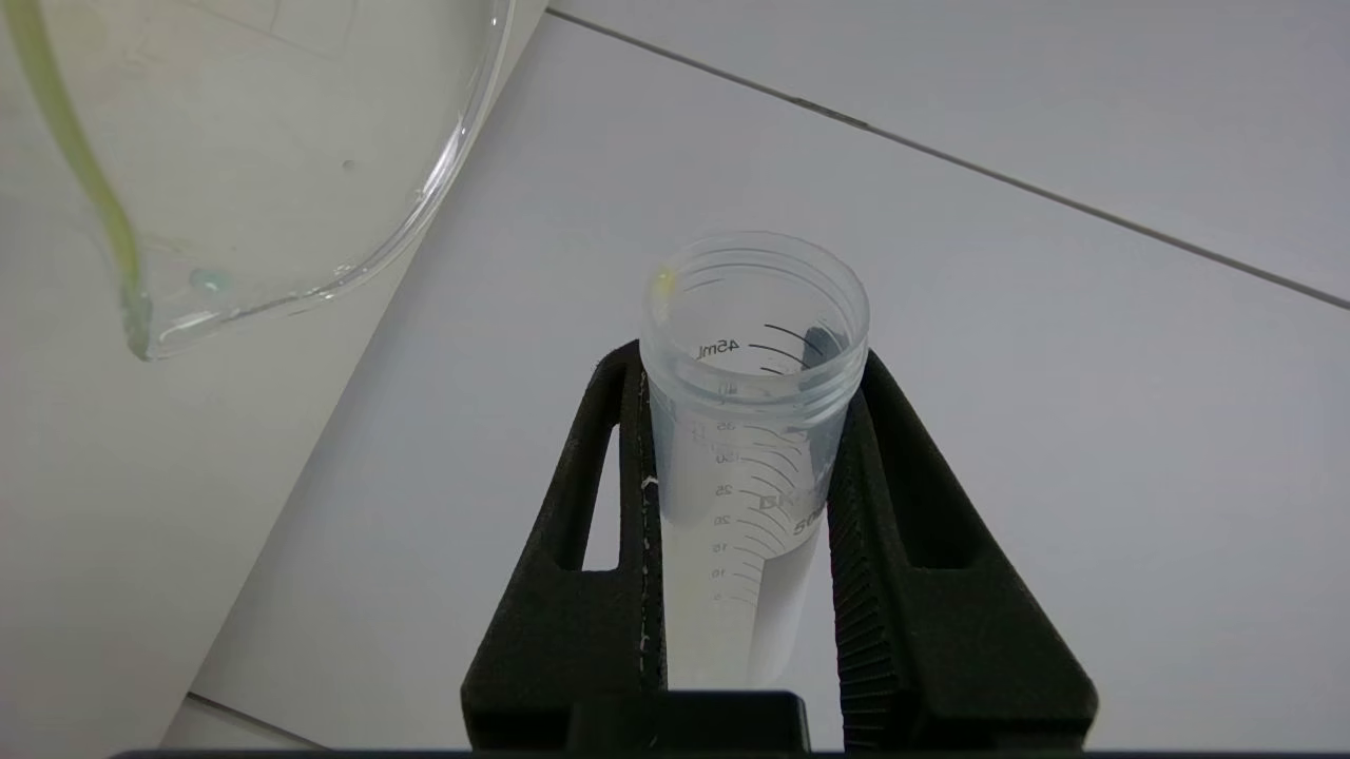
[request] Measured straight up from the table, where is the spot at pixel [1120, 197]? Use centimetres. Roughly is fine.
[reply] Around 35 cm.
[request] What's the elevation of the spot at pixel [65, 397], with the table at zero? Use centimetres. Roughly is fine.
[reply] Around 0 cm.
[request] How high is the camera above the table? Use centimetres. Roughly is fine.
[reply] Around 15 cm.
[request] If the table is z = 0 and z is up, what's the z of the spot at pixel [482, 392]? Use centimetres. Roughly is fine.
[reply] Around 6 cm.
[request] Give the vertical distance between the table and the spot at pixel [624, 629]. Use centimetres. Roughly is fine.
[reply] Around 16 cm.
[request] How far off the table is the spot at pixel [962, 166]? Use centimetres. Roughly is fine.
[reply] Around 26 cm.
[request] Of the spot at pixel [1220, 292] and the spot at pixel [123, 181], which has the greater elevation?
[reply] The spot at pixel [1220, 292].
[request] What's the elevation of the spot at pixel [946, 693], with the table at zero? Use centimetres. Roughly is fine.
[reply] Around 20 cm.
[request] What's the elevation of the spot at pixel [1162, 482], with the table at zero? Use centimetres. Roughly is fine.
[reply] Around 41 cm.
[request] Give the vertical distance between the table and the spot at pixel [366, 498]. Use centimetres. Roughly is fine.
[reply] Around 3 cm.
